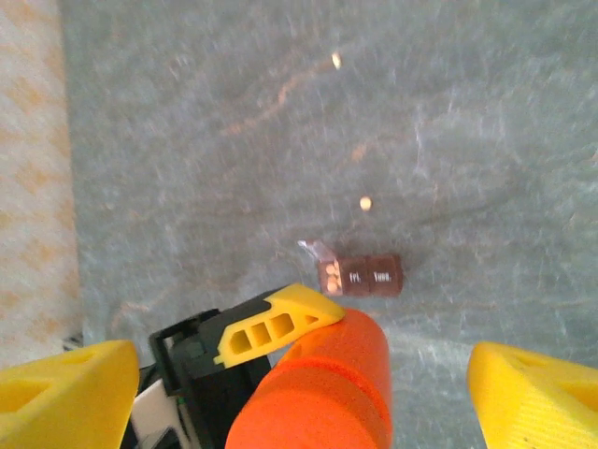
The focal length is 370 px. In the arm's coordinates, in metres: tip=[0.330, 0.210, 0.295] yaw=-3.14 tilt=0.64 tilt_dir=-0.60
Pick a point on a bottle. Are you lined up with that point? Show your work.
Bottle: at (327, 394)
Where the gripper would land if lowered straight down: (464, 231)
Offset right in the image ~ 0.000 m
Offset up in the image ~ -0.017 m
Image right, in the arm's axes = (cos(yaw), sin(yaw)) = (cos(-3.14), sin(-3.14)) = (-1.000, -0.002)
Image up, in the arm's axes = (-sin(yaw), cos(yaw)) = (0.002, -1.000)
Move = offset right * image right + offset up * image up = 0.000 * (-1.000, -0.002) + (-0.017) * (0.002, -1.000) = (0.000, 0.017) m
Target = tip + move = (0.330, 0.210) + (0.000, 0.017) = (0.330, 0.227) m
Distance to move = sqrt(0.000**2 + 0.017**2) = 0.017 m
Lined up (within 0.02 m)? 0.017 < 0.02, so yes
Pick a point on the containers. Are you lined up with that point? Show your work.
Containers: at (369, 275)
Where the gripper would land if lowered straight down: (464, 231)
Offset right in the image ~ -0.080 m
Offset up in the image ~ -0.046 m
Image right, in the arm's axes = (cos(yaw), sin(yaw)) = (cos(-3.14), sin(-3.14)) = (-1.000, -0.002)
Image up, in the arm's axes = (-sin(yaw), cos(yaw)) = (0.002, -1.000)
Move = offset right * image right + offset up * image up = -0.080 * (-1.000, -0.002) + (-0.046) * (0.002, -1.000) = (0.080, 0.046) m
Target = tip + move = (0.330, 0.210) + (0.080, 0.046) = (0.410, 0.256) m
Distance to move = sqrt(0.080**2 + 0.046**2) = 0.092 m
Lined up (within 0.02 m)? 0.092 >= 0.02, so no
